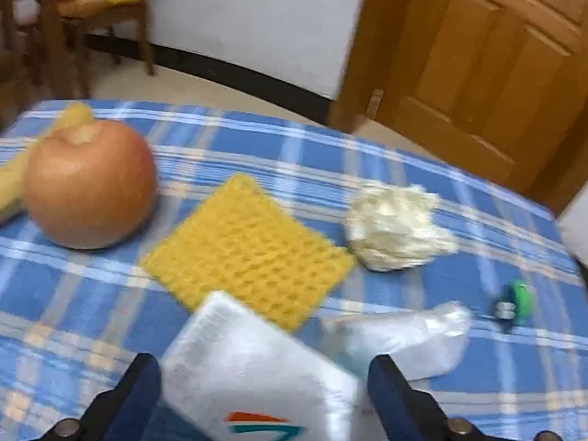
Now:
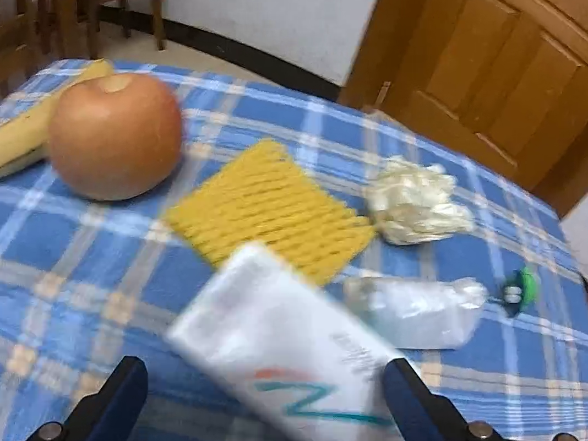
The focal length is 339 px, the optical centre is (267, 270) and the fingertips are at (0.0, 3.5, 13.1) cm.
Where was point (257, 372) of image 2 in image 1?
[232, 415]
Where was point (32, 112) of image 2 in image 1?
[12, 163]
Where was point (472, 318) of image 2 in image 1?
[458, 343]
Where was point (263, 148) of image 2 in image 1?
[236, 184]
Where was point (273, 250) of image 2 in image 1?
[245, 293]
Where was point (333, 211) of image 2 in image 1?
[309, 244]
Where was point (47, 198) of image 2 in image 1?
[32, 248]
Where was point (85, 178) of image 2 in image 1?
[60, 231]
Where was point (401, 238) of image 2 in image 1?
[382, 265]
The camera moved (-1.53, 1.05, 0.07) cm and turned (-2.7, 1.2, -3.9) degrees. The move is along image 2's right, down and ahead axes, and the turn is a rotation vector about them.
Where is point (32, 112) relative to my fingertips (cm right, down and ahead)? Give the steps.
Same point in image 1: (12, 163)
Lens distortion: too large to triangulate
Estimated depth ≈ 14.9 cm
Right of the camera ≈ -13.9 cm
Down from the camera ≈ -9.4 cm
From the fingertips = (right, down, depth) − fingertips = (-13.9, -9.4, 14.9) − (0.0, 3.5, 13.1) = (-13.9, -12.9, 1.8) cm
Between the fingers? no
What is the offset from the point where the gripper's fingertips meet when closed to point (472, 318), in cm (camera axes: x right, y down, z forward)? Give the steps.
Same point in image 1: (458, 343)
Lens distortion: too large to triangulate
Estimated depth ≈ 14.1 cm
Right of the camera ≈ 9.9 cm
Down from the camera ≈ 2.3 cm
From the fingertips = (right, down, depth) − fingertips = (9.9, 2.3, 14.1) − (0.0, 3.5, 13.1) = (9.9, -1.2, 1.0) cm
Between the fingers? no
